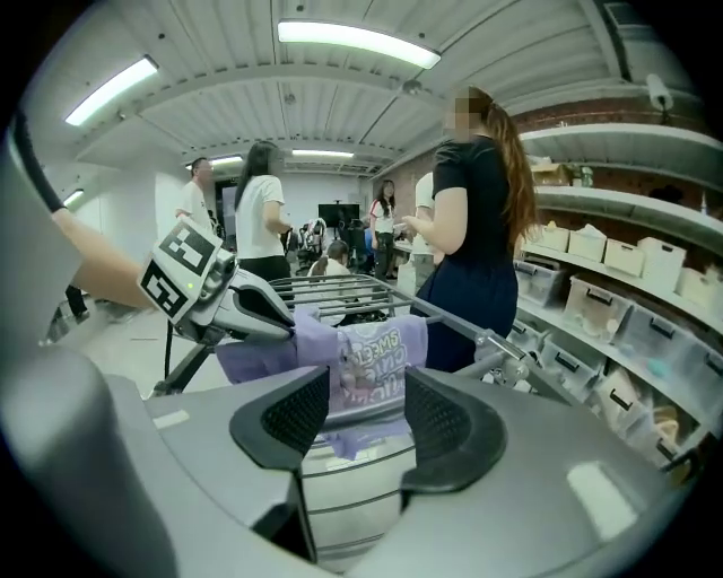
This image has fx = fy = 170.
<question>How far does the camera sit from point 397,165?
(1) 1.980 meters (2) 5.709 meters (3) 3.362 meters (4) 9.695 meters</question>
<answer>(3) 3.362 meters</answer>
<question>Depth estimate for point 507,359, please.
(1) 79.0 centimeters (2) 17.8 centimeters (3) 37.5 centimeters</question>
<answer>(2) 17.8 centimeters</answer>
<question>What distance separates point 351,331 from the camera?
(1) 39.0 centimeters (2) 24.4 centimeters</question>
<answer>(2) 24.4 centimeters</answer>
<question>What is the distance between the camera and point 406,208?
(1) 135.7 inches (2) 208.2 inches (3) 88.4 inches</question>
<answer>(1) 135.7 inches</answer>
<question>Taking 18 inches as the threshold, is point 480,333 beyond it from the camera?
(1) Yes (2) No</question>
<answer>(2) No</answer>
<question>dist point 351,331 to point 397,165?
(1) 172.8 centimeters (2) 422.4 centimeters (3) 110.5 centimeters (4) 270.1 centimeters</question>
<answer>(2) 422.4 centimeters</answer>
